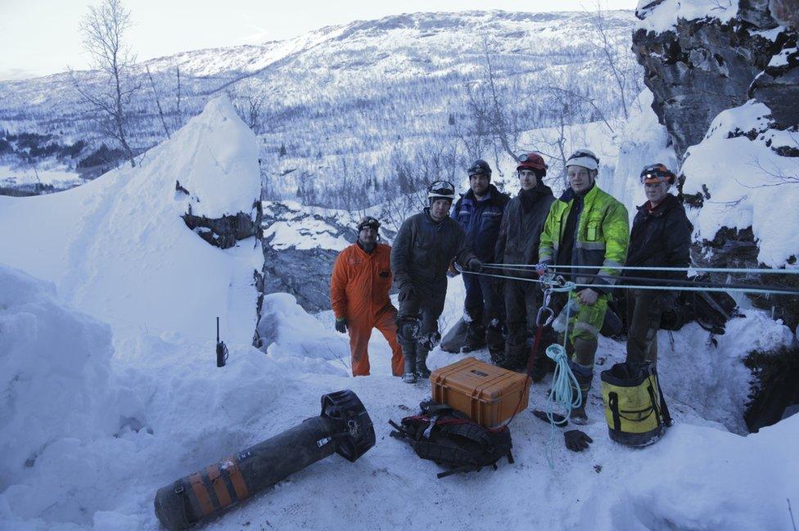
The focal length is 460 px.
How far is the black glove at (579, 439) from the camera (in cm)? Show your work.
Opposite edges: (564, 440), (592, 440)
Real size ≈ 20.3 cm
Size in pixels = 592 − 564 = 28 px
Depth = focal length × real size ÷ size in pixels = 460 × 20.3 ÷ 28 = 333.5 cm
